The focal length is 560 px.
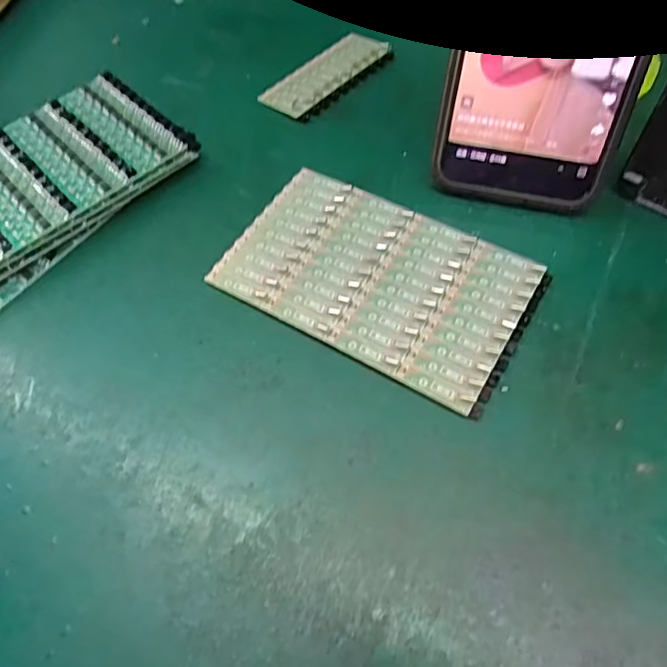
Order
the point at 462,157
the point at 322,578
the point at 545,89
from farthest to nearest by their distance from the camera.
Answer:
the point at 462,157
the point at 545,89
the point at 322,578

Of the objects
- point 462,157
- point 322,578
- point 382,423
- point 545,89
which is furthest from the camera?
point 462,157

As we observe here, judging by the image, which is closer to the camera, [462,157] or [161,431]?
[161,431]

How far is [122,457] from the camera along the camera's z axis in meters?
0.21

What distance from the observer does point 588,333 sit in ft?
0.75

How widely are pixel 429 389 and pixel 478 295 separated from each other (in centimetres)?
5.0

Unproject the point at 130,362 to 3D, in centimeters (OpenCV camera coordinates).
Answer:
(-8.4, 1.2, 23.2)

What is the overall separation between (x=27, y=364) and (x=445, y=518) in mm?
178

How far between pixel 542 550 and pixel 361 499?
0.206 ft

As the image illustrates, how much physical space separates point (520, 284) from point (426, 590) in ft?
0.42

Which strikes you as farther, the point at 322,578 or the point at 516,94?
the point at 516,94

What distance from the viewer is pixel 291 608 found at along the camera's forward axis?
0.18 m

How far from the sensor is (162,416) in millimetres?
219

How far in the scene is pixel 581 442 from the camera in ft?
0.68

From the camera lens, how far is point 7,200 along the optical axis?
0.856 feet

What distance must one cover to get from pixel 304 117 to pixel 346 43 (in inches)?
2.73

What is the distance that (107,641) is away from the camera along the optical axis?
17.9cm

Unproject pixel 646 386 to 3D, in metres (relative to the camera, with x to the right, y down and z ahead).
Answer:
(0.121, 0.021, 0.216)

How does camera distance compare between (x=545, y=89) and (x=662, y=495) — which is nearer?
(x=662, y=495)

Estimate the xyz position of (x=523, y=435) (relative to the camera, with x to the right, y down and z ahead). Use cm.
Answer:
(7.1, 3.8, 20.7)

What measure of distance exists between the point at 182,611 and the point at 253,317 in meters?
0.11

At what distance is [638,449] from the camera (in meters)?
0.20

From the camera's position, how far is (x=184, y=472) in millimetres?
206
